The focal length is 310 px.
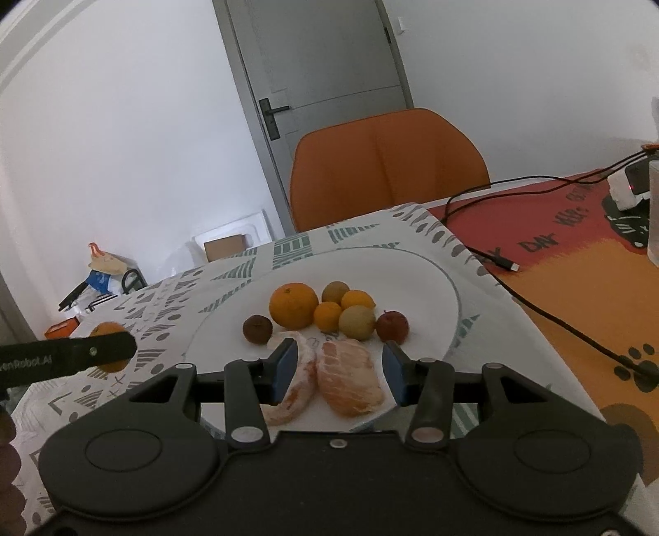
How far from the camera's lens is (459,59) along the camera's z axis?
0.906 meters

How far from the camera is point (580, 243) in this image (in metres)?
0.270

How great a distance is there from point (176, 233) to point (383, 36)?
166.9 centimetres

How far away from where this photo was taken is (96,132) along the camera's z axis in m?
1.321

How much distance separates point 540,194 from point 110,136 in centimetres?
209.0

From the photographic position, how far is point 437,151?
697 mm

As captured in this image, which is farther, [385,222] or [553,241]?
[385,222]

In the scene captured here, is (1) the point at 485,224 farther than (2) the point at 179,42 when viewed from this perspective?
No

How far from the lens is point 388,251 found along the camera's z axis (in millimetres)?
277

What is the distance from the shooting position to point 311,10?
121.9cm

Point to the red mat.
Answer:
[577,256]

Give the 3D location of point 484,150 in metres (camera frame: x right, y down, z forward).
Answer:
(0.569, -0.479, 1.041)

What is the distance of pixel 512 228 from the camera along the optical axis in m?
0.344

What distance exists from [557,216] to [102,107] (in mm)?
2196

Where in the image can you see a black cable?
[543,313]

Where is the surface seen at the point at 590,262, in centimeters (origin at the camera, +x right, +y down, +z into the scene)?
(25.8, -1.0, 23.6)

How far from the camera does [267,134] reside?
1.507m

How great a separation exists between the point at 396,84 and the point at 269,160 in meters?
0.824

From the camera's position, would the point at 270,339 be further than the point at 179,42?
No
